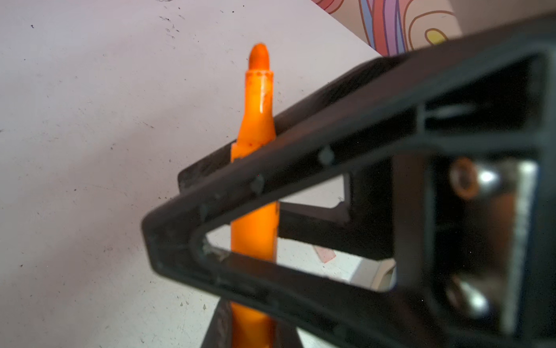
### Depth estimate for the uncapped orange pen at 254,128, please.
2.9in

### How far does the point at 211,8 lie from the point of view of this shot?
17.2in

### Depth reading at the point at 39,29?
12.1in

